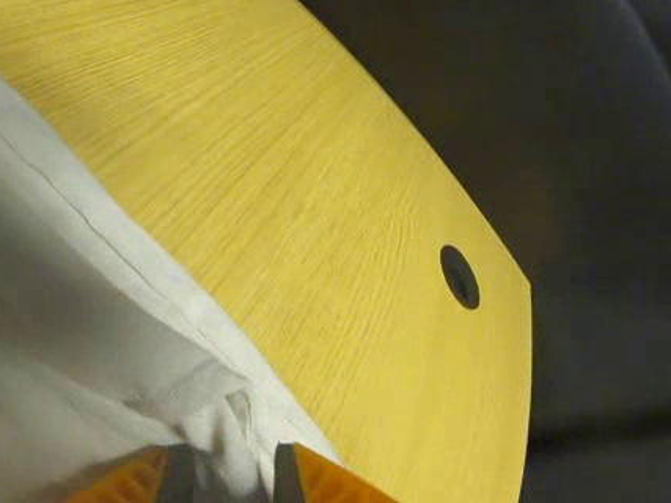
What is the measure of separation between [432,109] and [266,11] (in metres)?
0.203

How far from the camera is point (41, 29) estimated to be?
0.591 feet

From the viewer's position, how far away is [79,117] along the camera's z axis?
0.583ft

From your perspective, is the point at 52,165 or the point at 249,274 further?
the point at 249,274

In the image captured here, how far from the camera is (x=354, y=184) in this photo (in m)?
0.335

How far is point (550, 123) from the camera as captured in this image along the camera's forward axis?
455mm

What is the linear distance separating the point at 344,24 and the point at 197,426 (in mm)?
440

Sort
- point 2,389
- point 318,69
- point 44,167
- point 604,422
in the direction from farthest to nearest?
point 604,422 > point 318,69 > point 44,167 > point 2,389

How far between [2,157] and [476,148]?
0.465 metres

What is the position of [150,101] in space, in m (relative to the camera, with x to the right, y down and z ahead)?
(-0.085, -0.081, 0.215)

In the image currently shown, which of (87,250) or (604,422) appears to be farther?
(604,422)

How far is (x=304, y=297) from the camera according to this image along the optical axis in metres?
0.237

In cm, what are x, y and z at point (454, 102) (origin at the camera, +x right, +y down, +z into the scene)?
(12.5, -16.5, 47.8)

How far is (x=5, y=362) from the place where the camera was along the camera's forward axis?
4.34 inches

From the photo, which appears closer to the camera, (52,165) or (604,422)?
(52,165)

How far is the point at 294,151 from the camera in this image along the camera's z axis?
0.295 meters

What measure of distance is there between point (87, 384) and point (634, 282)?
0.605 metres

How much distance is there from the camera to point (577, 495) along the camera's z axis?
0.491 meters

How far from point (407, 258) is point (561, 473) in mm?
419

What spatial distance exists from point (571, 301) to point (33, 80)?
2.012 ft

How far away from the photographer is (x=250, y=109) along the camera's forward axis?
0.920ft

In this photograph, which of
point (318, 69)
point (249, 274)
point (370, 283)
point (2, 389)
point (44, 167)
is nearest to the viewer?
point (2, 389)

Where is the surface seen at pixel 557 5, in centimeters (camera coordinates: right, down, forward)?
(20.7, -23.3, 36.3)
